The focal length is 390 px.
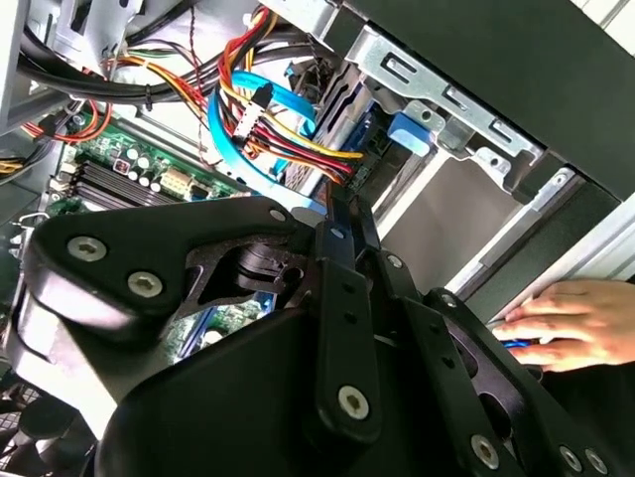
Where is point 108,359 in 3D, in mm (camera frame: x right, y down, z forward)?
(-35, 21, 66)

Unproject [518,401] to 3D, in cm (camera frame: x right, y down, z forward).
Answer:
(4.7, 3.9, 9.1)

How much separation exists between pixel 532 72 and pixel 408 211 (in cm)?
18.0

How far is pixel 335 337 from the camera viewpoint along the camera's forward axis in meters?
0.075

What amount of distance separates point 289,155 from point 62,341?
0.110 meters

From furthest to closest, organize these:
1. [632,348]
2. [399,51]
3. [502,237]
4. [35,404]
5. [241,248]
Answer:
1. [632,348]
2. [35,404]
3. [502,237]
4. [399,51]
5. [241,248]

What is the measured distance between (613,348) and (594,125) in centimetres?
33.5

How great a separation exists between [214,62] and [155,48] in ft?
0.232

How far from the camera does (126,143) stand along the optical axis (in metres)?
0.300

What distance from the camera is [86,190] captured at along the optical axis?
312 mm

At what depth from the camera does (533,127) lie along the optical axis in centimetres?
13.6

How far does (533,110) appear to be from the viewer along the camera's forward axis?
0.437 feet

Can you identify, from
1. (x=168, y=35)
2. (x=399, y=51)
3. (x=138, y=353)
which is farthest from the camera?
(x=168, y=35)

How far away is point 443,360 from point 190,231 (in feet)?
0.204

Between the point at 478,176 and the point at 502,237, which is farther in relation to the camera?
the point at 478,176

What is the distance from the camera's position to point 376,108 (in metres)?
0.160

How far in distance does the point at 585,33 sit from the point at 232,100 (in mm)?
120

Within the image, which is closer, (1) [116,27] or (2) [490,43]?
(2) [490,43]

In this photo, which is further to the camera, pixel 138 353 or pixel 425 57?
pixel 425 57

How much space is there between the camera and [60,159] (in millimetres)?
308

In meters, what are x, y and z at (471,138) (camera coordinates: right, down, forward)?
(0.063, -0.040, 0.158)

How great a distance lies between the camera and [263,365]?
72mm

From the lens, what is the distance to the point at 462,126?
6.21 inches
